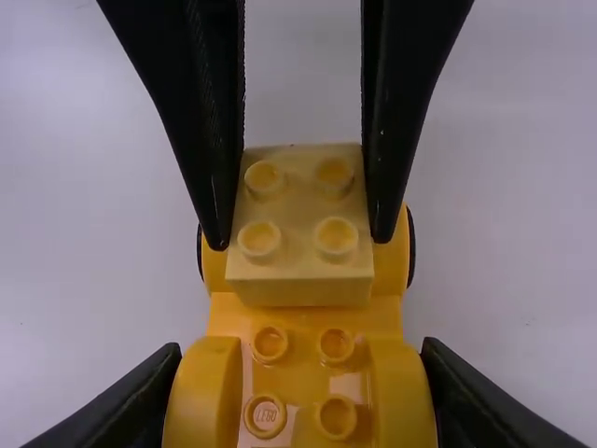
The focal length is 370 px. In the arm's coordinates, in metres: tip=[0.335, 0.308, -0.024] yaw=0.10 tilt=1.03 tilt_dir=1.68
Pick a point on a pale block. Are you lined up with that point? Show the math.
Pale block: at (298, 229)
Going straight down, the gripper lands at: (302, 363)
Offset right in the picture ≈ 0.001 m
Offset up in the picture ≈ 0.026 m
Picture right, in the arm's axes = (cos(yaw), sin(yaw)) = (cos(0.10), sin(0.10)) = (0.995, 0.100)
Picture up, in the arm's axes = (-sin(yaw), cos(yaw)) = (-0.100, 0.995)
Move = offset right × picture right + offset up × picture up = 0.001 × (0.995, 0.100) + 0.026 × (-0.100, 0.995) = (-0.002, 0.026) m
New position = tip + move = (0.335, 0.308) + (-0.002, 0.026) = (0.333, 0.334) m
Distance to move = √((-0.002)² + 0.026²) = 0.026 m
Lined up (within 0.02 m)? 0.026 ≥ 0.02, so no
